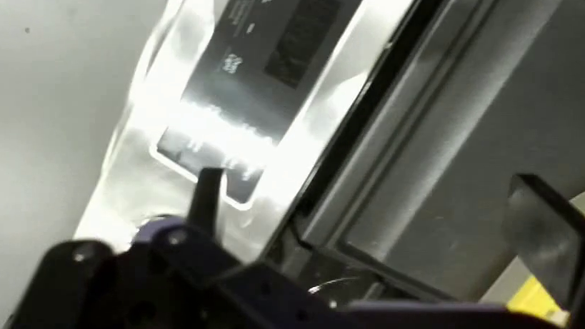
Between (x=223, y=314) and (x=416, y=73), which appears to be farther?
(x=416, y=73)

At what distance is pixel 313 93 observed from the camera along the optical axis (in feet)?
1.13

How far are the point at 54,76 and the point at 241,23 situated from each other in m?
0.14

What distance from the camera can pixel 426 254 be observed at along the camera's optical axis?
37.0cm

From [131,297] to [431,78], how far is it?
250mm

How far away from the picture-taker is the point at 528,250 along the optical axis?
0.504ft

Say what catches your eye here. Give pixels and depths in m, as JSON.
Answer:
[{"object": "control panel", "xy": [280, 36], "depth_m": 0.337}, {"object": "dark griddle plate", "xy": [565, 93], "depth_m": 0.337}]

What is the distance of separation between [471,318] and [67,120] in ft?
1.12

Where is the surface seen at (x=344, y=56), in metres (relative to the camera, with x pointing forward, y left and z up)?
(0.333, -0.033, 0.069)

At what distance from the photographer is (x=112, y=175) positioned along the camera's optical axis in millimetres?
377

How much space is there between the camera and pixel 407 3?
0.32 m

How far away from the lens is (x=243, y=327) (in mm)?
91

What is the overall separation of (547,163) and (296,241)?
0.573 ft

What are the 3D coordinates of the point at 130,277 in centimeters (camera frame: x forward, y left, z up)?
(11.1, 3.4, -2.4)

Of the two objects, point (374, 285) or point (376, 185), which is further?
point (374, 285)

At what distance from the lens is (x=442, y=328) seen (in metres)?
0.10

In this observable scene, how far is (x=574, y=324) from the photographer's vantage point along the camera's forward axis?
8.9 cm
